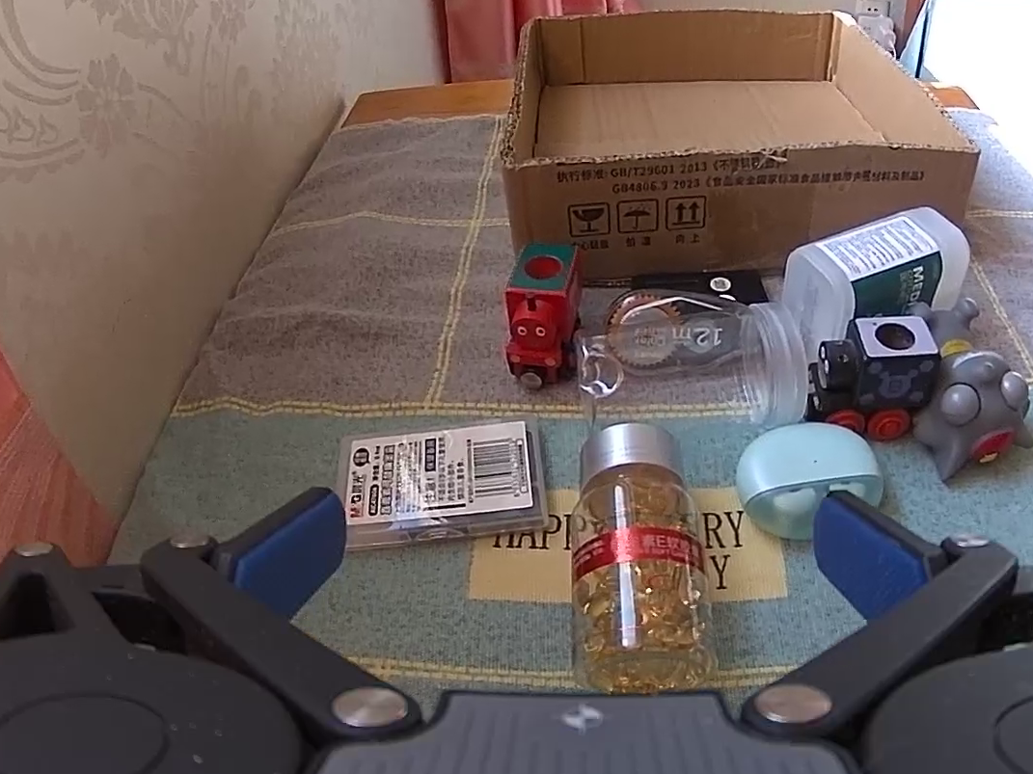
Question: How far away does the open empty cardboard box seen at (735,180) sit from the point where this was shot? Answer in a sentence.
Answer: The open empty cardboard box seen at (735,180) appears at a camera distance of 34.8 cm.

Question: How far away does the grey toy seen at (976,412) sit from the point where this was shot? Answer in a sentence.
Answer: The grey toy seen at (976,412) appears at a camera distance of 26.7 cm.

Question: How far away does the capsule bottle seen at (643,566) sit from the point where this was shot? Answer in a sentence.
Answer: The capsule bottle seen at (643,566) appears at a camera distance of 22.2 cm.

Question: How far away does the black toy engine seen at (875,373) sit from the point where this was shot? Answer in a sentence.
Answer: The black toy engine seen at (875,373) appears at a camera distance of 27.5 cm.

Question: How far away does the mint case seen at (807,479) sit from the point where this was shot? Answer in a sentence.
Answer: The mint case seen at (807,479) appears at a camera distance of 26.4 cm.

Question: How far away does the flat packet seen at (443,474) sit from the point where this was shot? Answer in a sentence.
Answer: The flat packet seen at (443,474) appears at a camera distance of 29.2 cm.

